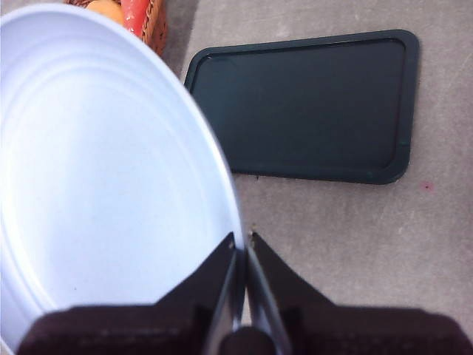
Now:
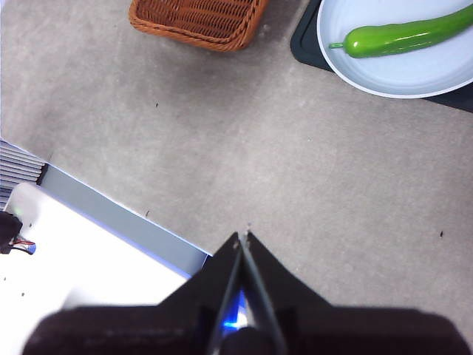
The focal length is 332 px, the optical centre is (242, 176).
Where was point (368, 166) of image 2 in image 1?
hidden
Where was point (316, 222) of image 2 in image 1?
hidden
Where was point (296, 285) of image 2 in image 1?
on the gripper
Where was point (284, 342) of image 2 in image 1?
on the gripper
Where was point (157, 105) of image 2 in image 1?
hidden
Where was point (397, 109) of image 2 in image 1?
[278, 195]
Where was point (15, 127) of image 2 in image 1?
out of view
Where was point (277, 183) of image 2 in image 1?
hidden
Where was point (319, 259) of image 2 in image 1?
out of view
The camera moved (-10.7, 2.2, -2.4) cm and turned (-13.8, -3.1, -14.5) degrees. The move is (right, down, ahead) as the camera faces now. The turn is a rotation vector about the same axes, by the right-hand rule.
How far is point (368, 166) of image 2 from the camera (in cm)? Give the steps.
In image 1: hidden, so can't triangulate
Estimated depth ≈ 35.8 cm
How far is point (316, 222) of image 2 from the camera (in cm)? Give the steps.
In image 1: hidden, so can't triangulate
Estimated depth ≈ 36.6 cm
